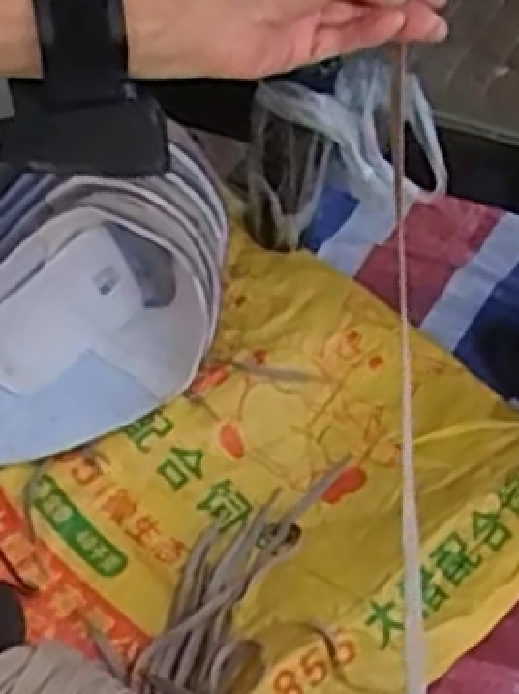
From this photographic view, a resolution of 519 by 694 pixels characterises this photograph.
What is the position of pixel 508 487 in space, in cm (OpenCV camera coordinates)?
(20.3, 11.5, 89.4)

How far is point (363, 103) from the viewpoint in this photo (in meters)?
0.942

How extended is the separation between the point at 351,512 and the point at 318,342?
175 mm

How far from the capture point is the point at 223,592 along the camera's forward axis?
832mm

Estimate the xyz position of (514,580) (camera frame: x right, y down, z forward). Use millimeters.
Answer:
(197, 181, 845)

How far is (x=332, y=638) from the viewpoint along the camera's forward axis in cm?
79.5

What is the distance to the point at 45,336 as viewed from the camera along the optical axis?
0.906 metres

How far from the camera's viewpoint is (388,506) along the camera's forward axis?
35.03 inches

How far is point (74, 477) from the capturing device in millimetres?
888

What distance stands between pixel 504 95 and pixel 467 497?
1.921 feet

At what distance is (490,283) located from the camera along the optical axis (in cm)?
106.5

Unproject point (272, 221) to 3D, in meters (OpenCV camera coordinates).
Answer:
(0.012, -0.115, 1.029)

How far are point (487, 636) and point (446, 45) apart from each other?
0.759 metres

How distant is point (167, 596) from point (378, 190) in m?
0.369

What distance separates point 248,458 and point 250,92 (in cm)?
29.6

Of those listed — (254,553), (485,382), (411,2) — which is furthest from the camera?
(485,382)

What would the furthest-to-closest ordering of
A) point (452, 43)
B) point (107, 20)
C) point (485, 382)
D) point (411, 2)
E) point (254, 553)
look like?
point (452, 43), point (485, 382), point (254, 553), point (411, 2), point (107, 20)

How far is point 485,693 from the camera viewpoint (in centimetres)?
83.0

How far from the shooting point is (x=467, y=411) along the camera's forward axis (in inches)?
38.16

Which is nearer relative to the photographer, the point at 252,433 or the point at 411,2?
the point at 411,2

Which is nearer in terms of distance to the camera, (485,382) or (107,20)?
(107,20)

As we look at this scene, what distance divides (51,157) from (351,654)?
458 millimetres

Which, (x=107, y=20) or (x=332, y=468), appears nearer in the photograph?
(x=107, y=20)
